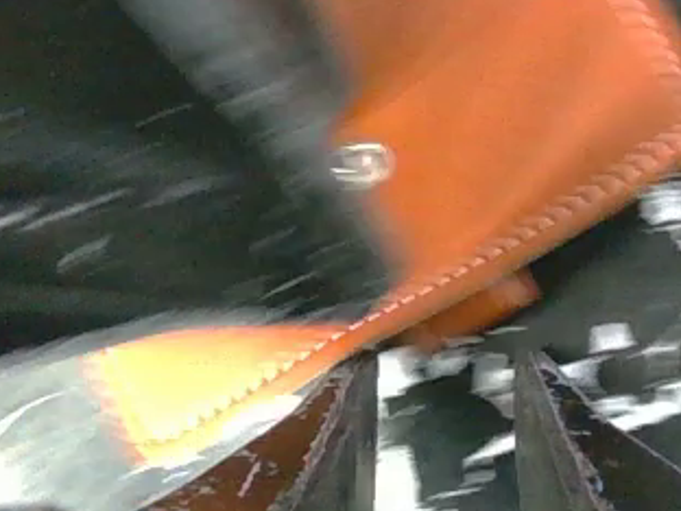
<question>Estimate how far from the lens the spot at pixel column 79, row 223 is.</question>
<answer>83 millimeters</answer>
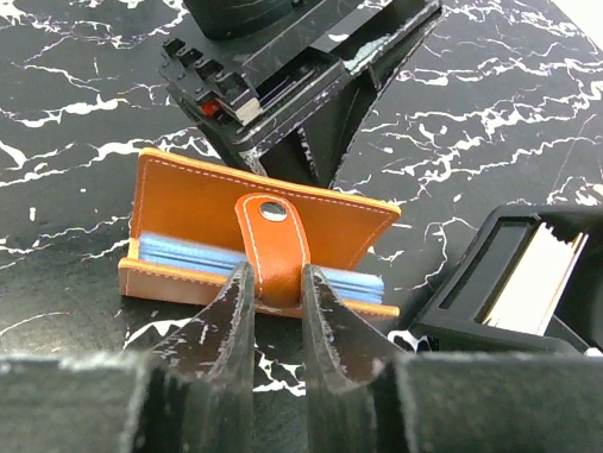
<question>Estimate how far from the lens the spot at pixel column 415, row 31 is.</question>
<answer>180 millimeters</answer>
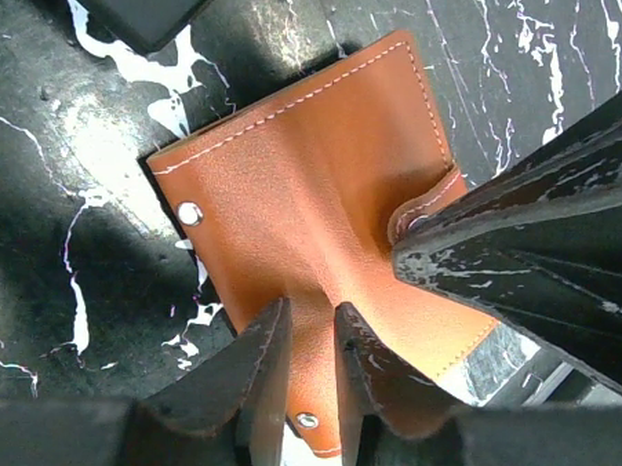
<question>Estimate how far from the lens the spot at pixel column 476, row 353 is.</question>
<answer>208 millimeters</answer>
